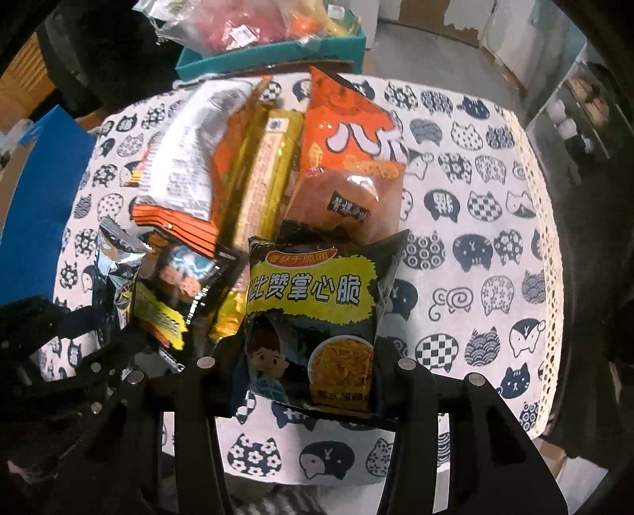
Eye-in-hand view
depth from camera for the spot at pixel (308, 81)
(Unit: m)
About 0.221 m.
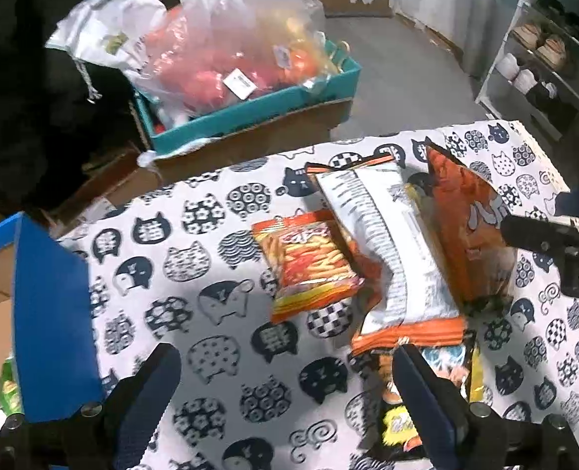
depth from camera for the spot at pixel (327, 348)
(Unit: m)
About 0.238 m.
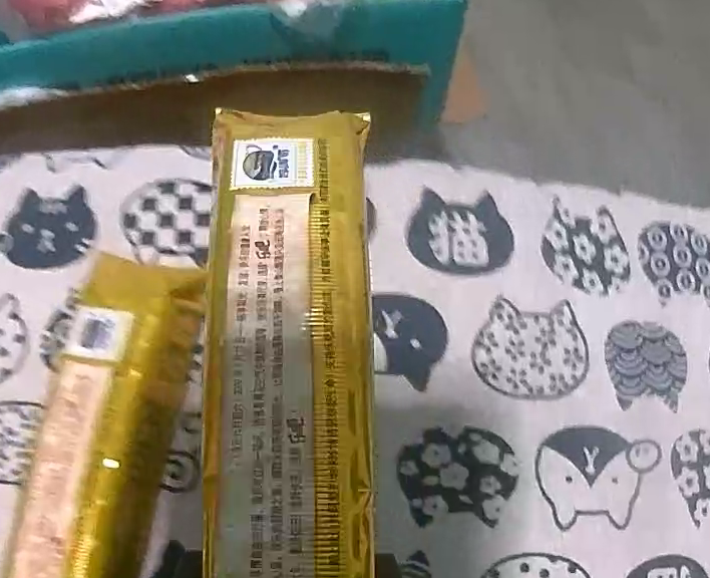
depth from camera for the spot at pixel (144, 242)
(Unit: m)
About 0.220 m.
